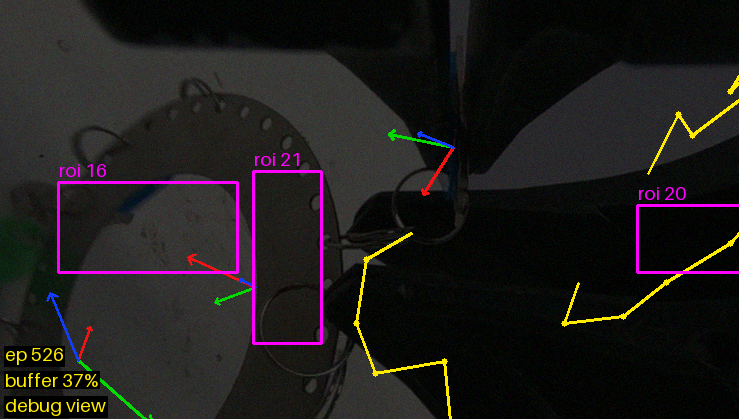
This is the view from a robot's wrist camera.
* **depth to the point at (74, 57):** 28.7 cm.
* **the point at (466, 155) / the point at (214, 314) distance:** 21.3 cm.
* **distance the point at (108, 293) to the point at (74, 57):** 11.7 cm.
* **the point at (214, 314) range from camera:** 30.2 cm.
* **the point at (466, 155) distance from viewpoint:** 12.7 cm.
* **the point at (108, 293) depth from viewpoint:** 25.3 cm.
